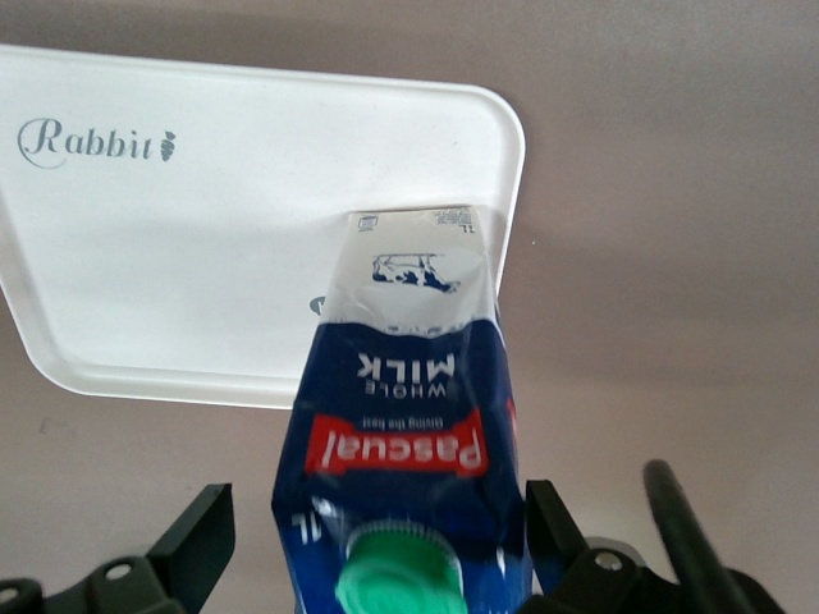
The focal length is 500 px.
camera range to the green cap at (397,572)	0.12 m.
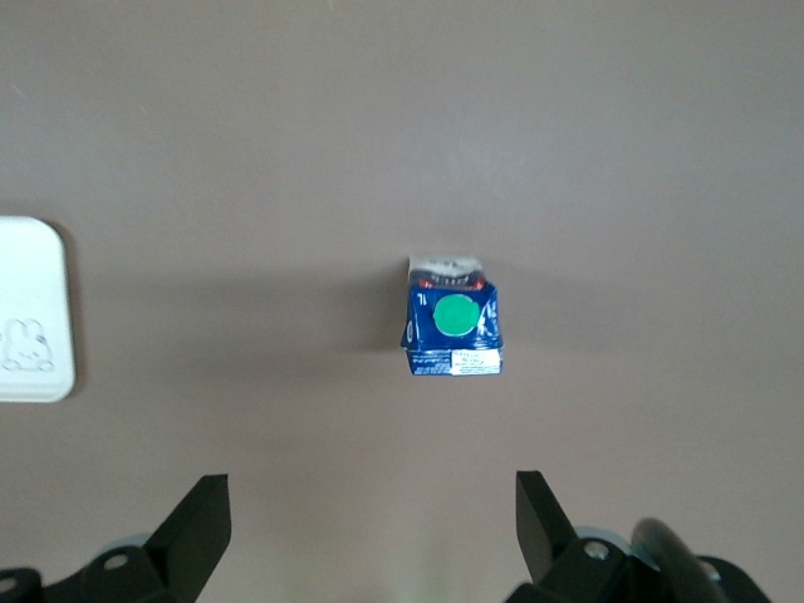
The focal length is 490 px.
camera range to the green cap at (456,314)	0.38 m.
